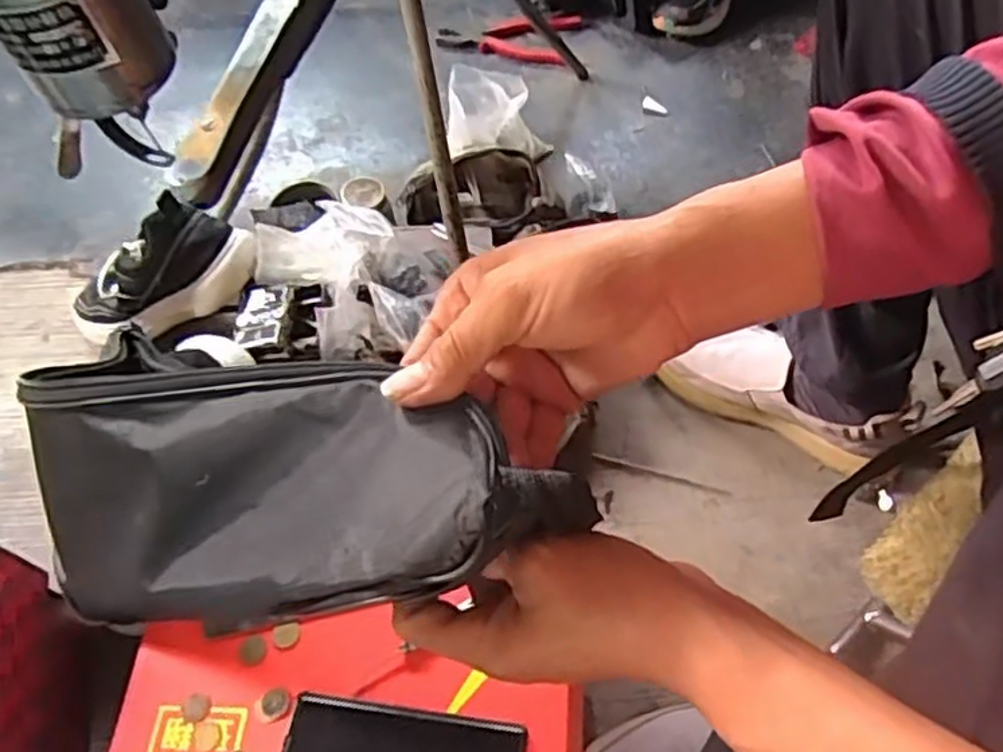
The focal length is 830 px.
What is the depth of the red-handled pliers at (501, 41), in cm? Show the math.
Opposite edges: (436, 33), (585, 30)
Real size across the line of sight ≈ 19.6 cm
Size in pixels = √((585 − 436)² + (33 − 30)²) = 149 px
Depth = focal length × real size ÷ size in pixels = 830 × 19.6 ÷ 149 = 109.2 cm
